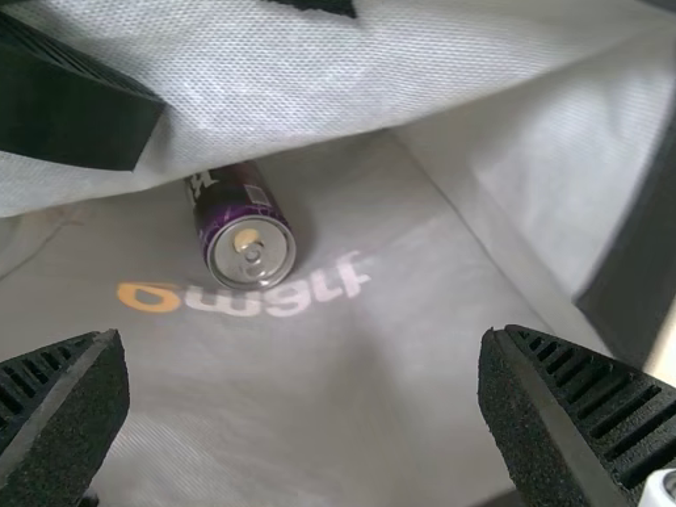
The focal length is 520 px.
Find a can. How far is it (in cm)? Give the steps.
Pixel: (248, 244)
Edge pixels: (199, 238), (283, 218)
Apparent span = sqrt((283 - 199)^2 + (238 - 218)^2) = 86 px
Physical span: about 5.2 cm
Depth = focal length * physical span / apparent span = 520 * 5.2 / 86 = 31.4 cm
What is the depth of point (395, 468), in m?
0.198
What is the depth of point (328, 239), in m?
0.349
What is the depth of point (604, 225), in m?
0.125
